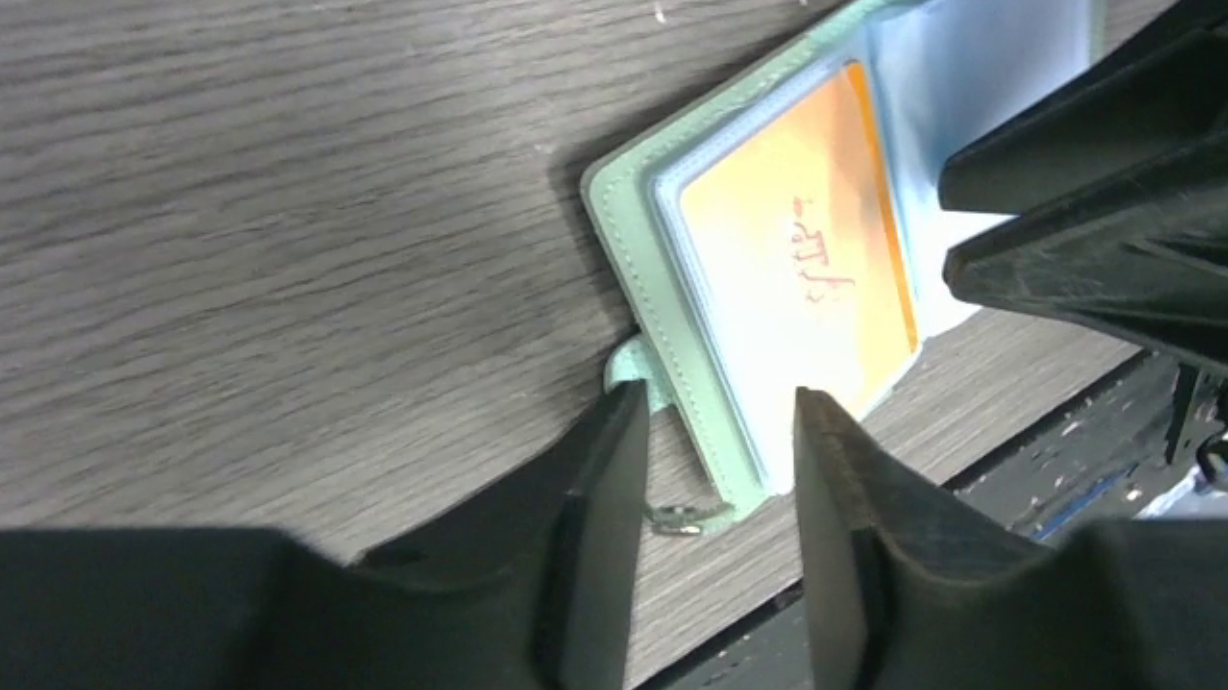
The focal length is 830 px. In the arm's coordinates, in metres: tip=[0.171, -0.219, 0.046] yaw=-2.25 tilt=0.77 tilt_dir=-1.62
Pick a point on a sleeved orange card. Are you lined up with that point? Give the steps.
Sleeved orange card: at (785, 208)
Going straight down, the gripper lands at: (617, 330)
Error right in the picture: about 0.037 m
Error up in the picture: about 0.021 m
Picture right, in the arm's axes = (cos(yaw), sin(yaw)) = (cos(-2.25), sin(-2.25)) = (-0.628, -0.778)
Picture up, in the arm's axes = (-sin(yaw), cos(yaw)) = (0.778, -0.628)
Move = error right * picture right + error up * picture up = 0.037 * (-0.628, -0.778) + 0.021 * (0.778, -0.628) = (-0.007, -0.042) m
Target = tip + move = (0.171, -0.219) + (-0.007, -0.042) = (0.164, -0.261) m
Distance to move = sqrt((-0.007)^2 + (-0.042)^2) = 0.043 m
Lined up (within 0.02 m)? 0.043 >= 0.02, so no
